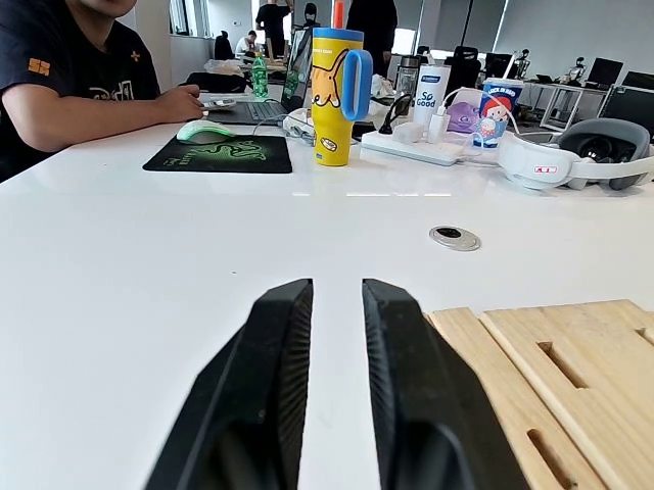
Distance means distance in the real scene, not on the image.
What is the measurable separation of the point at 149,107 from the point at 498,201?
774 mm

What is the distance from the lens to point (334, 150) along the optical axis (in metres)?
0.580

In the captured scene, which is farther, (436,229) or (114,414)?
(436,229)

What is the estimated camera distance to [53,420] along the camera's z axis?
163mm

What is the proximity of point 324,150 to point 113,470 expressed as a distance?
0.547 m

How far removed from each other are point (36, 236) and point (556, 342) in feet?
1.534

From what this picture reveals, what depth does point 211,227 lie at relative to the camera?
35.3 cm

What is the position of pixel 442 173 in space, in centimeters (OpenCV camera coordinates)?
(21.3, -18.4, 60.3)

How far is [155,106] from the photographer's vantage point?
737 millimetres

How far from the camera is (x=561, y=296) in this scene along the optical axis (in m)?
0.287

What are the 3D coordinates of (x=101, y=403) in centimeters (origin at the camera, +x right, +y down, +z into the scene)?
(-13.0, 7.6, 17.3)

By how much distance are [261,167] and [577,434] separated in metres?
0.542

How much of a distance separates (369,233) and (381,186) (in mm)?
177

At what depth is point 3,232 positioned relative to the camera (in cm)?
31.4

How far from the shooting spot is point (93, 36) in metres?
0.728

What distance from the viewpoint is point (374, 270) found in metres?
0.302

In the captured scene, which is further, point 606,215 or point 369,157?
point 369,157

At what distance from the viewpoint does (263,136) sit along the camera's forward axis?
0.751 meters

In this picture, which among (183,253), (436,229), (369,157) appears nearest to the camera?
(183,253)

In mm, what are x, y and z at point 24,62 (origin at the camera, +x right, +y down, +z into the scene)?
(-554, -367, 537)

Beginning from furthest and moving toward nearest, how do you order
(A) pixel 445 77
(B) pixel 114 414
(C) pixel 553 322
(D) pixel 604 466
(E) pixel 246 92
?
(E) pixel 246 92 → (A) pixel 445 77 → (C) pixel 553 322 → (B) pixel 114 414 → (D) pixel 604 466

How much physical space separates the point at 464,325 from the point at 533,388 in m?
0.051
